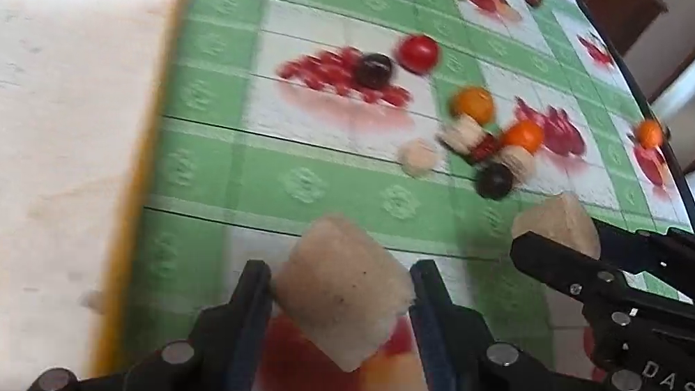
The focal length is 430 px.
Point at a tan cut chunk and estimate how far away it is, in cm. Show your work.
Position in the image: (346, 292)
Endpoints: (303, 331), (382, 247)
Apparent span = sqrt((382 - 303)^2 + (331 - 247)^2) = 115 px
Actual span ≈ 3.1 cm
Distance from the camera = focal length * actual span / apparent span = 430 * 3.1 / 115 = 11.6 cm
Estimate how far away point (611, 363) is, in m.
0.104
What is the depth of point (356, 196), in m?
0.240
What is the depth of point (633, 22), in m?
1.336
